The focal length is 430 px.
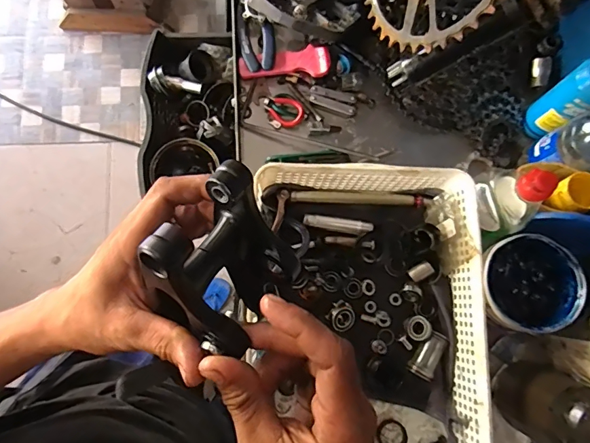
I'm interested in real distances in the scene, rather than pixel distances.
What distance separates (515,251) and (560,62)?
26.4cm

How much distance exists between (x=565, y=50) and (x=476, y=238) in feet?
0.972

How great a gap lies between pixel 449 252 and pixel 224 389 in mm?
357

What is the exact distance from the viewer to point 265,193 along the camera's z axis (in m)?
0.516

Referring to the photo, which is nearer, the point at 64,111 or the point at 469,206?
the point at 469,206

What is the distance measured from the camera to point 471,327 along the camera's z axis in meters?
0.478

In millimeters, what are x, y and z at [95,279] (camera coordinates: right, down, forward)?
(-121, 35, 254)

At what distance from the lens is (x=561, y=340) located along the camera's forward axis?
1.691ft

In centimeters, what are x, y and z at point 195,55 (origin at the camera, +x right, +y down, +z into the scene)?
(-14.7, -24.5, 62.8)

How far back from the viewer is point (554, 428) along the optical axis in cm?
41.6

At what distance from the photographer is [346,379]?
0.219 metres

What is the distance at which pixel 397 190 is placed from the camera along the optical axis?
1.783 feet

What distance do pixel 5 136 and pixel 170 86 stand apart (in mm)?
1086

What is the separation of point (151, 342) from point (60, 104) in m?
1.475

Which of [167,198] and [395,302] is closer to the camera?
[167,198]

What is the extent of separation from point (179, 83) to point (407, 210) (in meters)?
0.379

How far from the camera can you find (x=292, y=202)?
1.708ft

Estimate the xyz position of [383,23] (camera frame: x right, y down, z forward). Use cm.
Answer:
(7.4, -16.6, 36.5)

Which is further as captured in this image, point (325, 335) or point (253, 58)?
point (253, 58)

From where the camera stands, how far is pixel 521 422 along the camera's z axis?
468 millimetres

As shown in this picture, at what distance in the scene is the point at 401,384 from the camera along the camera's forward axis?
0.501m

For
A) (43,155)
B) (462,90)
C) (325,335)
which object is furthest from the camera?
(43,155)

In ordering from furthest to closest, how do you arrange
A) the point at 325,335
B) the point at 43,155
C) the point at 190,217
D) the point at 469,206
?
the point at 43,155, the point at 469,206, the point at 190,217, the point at 325,335
